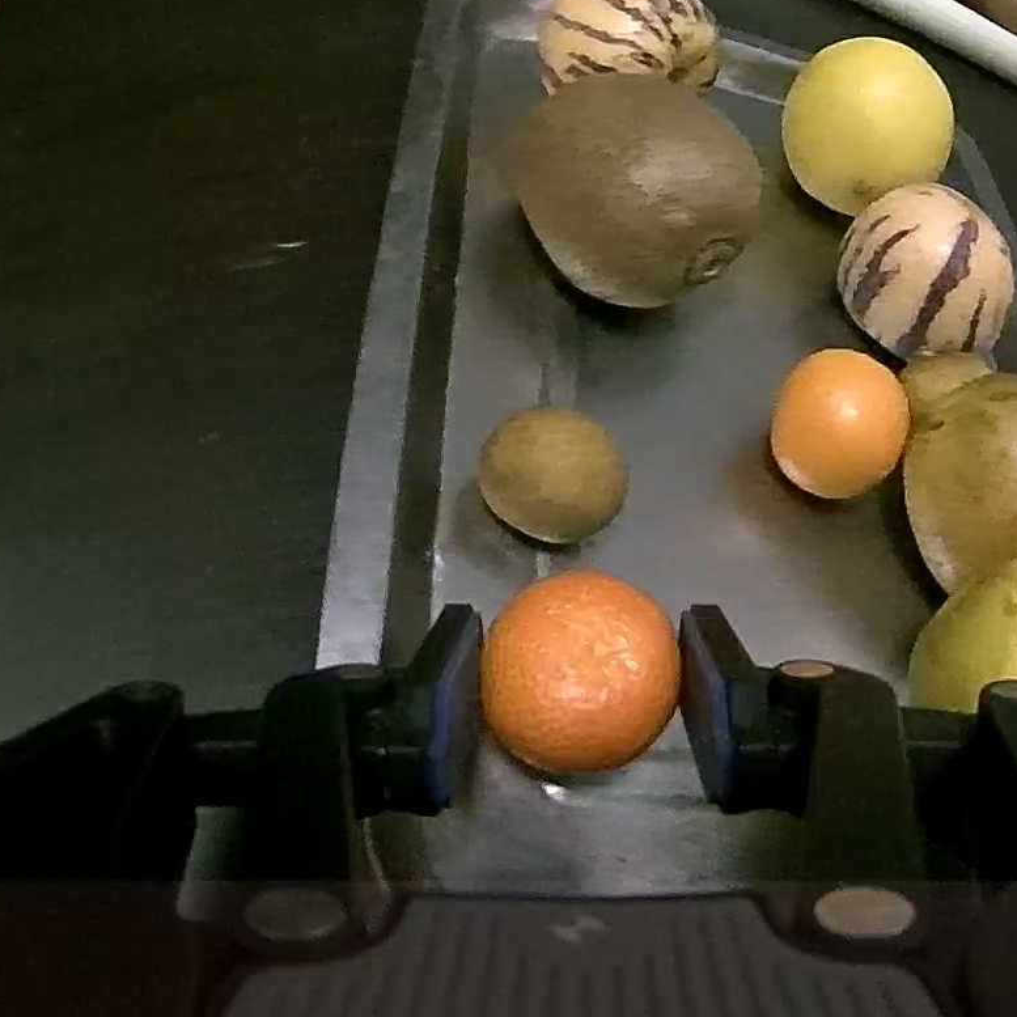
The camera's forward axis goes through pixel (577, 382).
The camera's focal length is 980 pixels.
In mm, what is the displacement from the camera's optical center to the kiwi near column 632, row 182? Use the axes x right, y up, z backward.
[11, 50, -220]
